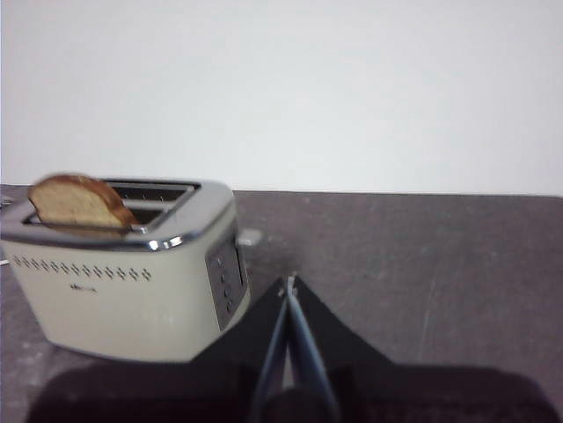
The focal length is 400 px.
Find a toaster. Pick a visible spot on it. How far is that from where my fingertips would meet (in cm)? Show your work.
Where the fingertips would meet: at (291, 305), depth ~ 12.3 cm
Toaster: at (151, 290), depth ~ 39.1 cm
Ahead = object depth - fingertip depth = 39.1 - 12.3 = 26.8 cm
Right of the fingertips ~ -13.5 cm
Down from the fingertips ~ 4.9 cm
Total distance = sqrt(ahead**2 + right**2 + down**2) = sqrt(26.8**2 + (-13.5)**2 + 4.9**2) = 30.4 cm
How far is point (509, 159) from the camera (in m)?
0.731
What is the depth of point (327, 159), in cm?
80.7
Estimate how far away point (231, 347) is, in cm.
8.5
